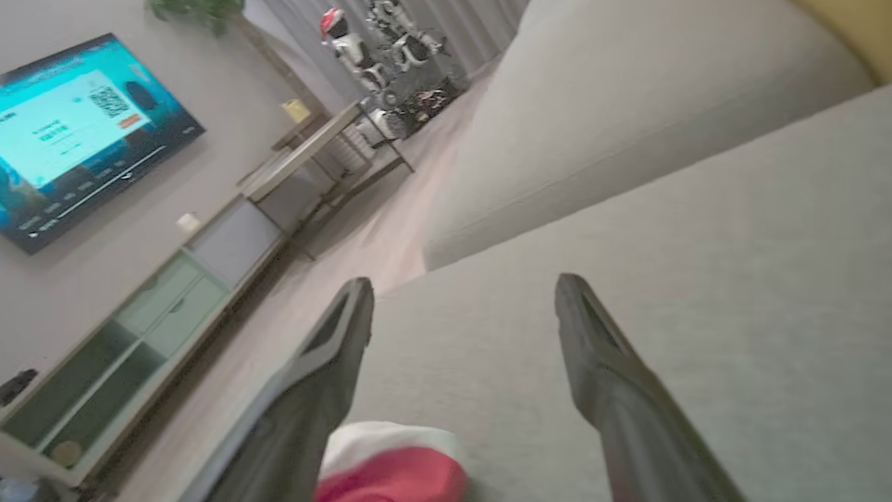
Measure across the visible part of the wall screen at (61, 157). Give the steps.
True size ≈ 73.7 cm
Endpoints: (4, 75), (96, 207)
Apparent size = √((96 − 4)² + (207 − 75)²) = 161 px
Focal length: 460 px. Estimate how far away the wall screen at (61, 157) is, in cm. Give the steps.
Depth = focal length × true size ÷ apparent size = 460 × 73.7 ÷ 161 = 210.6 cm
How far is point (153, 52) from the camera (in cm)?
274.1
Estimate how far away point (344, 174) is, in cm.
336.3
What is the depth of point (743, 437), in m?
0.17
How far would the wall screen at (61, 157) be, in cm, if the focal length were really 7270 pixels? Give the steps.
Depth = focal length × true size ÷ apparent size = 7270 × 73.7 ÷ 161 = 3327.9 cm
